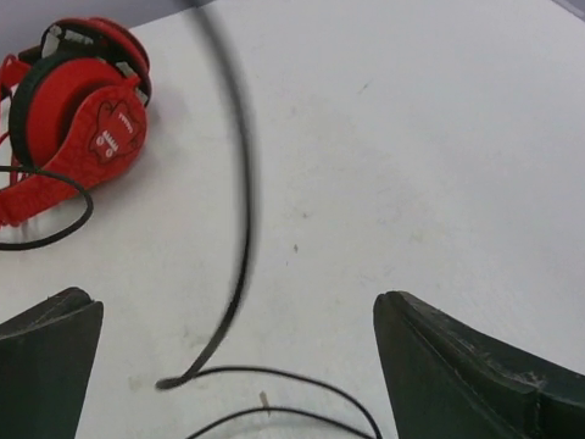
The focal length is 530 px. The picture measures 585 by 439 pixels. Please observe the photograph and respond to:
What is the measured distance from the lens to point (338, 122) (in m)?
0.397

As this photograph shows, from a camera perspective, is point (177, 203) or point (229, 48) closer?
point (177, 203)

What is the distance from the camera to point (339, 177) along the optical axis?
362 mm

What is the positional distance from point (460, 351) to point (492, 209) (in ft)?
0.845

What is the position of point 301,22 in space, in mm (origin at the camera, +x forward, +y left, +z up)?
(483, -7, 177)

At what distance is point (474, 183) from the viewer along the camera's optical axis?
351 mm

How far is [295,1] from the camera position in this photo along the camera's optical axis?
50.6cm

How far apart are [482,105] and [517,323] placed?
175 mm

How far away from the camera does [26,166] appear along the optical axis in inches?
12.88

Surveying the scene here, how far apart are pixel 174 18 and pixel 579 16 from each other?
35.5cm

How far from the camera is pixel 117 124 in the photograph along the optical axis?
33.3 cm

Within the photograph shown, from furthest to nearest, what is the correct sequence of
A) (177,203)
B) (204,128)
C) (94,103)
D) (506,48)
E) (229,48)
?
1. (229,48)
2. (506,48)
3. (204,128)
4. (177,203)
5. (94,103)

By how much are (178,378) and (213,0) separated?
0.410 m

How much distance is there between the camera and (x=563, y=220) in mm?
328

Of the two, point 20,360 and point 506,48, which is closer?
point 20,360

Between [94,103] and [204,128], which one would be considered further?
[204,128]

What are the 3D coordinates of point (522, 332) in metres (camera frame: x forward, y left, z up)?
(0.284, -0.119, -0.059)

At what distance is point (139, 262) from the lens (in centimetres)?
32.7

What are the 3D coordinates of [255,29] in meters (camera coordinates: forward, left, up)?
(0.482, 0.035, 0.171)

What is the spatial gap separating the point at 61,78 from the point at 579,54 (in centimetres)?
37.7

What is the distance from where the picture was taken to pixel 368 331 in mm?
289

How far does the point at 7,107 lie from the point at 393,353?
0.426 metres

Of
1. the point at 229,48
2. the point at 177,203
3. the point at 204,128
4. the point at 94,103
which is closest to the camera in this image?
the point at 94,103
